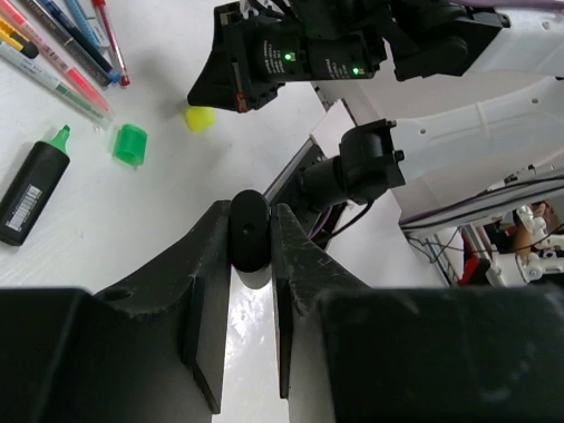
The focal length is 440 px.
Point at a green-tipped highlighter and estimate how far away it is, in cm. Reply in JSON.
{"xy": [30, 189], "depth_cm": 29.8}
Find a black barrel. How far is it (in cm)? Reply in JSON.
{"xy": [249, 224], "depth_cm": 12.9}
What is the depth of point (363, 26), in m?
0.33
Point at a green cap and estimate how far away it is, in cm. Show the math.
Location: (129, 143)
Edge pixels: (127, 163), (133, 126)
Span in pixels = sqrt((133 - 127)^2 + (163 - 126)^2) = 37 px
Real span: about 3.3 cm
Distance from the camera = focal length * real span / span in pixels = 440 * 3.3 / 37 = 39.2 cm
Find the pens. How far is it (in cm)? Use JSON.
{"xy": [44, 11], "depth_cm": 36.0}
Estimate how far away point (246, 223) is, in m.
0.13
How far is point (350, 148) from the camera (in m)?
0.54
